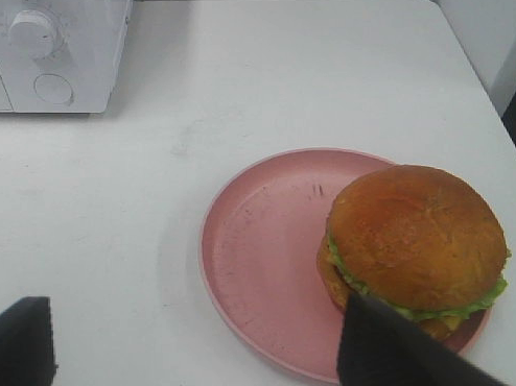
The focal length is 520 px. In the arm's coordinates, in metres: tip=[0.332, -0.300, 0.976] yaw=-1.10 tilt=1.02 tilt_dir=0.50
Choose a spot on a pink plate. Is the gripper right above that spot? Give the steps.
Pink plate: pixel (270, 251)
Spot straight below the gripper: below the image
Error right in the image ≈ 0.059 m
Error up in the image ≈ 0.177 m
Image right, in the arm's axes = (cos(yaw), sin(yaw)) = (cos(-1.10), sin(-1.10)) = (0.454, -0.891)
Image up, in the arm's axes = (-sin(yaw), cos(yaw)) = (0.891, 0.454)
Move = error right × image right + error up × image up = 0.059 × (0.454, -0.891) + 0.177 × (0.891, 0.454) = (0.184, 0.028) m
Target = tip + move = (0.332, -0.300) + (0.184, 0.028) = (0.516, -0.272) m
Distance to move = √(0.184² + 0.028²) = 0.186 m
Lined up (within 0.02 m)? 0.186 ≥ 0.02, so no
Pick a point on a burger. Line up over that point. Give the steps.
Burger: pixel (416, 238)
Spot straight below the gripper: below the image
Error right in the image ≈ 0.130 m
Error up in the image ≈ 0.123 m
Image right, in the arm's axes = (cos(yaw), sin(yaw)) = (cos(-1.10), sin(-1.10)) = (0.454, -0.891)
Image up, in the arm's axes = (-sin(yaw), cos(yaw)) = (0.891, 0.454)
Move = error right × image right + error up × image up = 0.130 × (0.454, -0.891) + 0.123 × (0.891, 0.454) = (0.169, -0.060) m
Target = tip + move = (0.332, -0.300) + (0.169, -0.060) = (0.501, -0.360) m
Distance to move = √(0.169² + (-0.060)²) = 0.179 m
Already lined up (within 0.02 m)? 0.179 ≥ 0.02, so no
